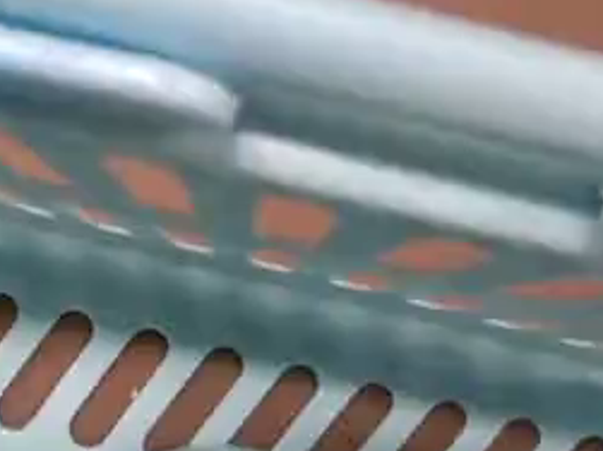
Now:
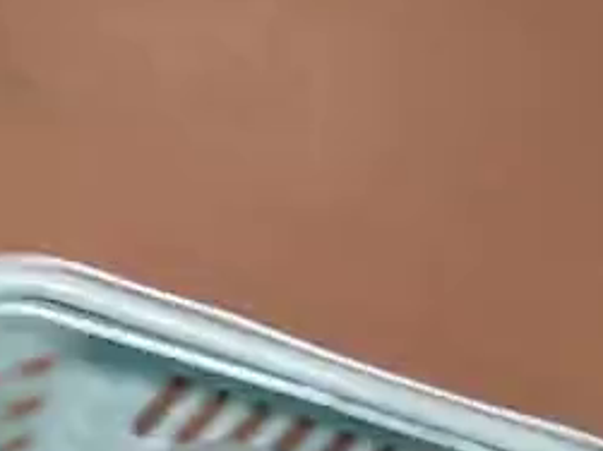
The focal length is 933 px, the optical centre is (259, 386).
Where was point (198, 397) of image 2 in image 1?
[34, 329]
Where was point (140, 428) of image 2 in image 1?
out of view
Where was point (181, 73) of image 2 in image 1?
out of view
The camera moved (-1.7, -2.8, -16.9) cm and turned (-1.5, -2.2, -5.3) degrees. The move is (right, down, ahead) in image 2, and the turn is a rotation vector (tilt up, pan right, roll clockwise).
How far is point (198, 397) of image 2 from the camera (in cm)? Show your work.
In image 1: (34, 329)
Lens distortion: small
Without the rotation = (34, 329) rotated by (1.5, 2.2, 5.3) degrees = (78, 286)
Parallax in x = 78 − 198 = -120 px
Pixels from centre = 78 − 259 = -181 px
Depth = (focal length × move right − pixels from centre × move ahead) ÷ parallax = (933 × (-1.7) − (-181) × (-16.9)) ÷ (-120) = (-1586.1 − 3058.9) ÷ (-120) = -4645 ÷ (-120) = 38.7 cm
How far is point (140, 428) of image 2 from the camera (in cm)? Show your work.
In image 1: out of view, so can't triangulate
Depth by eye ≈ 39.2 cm
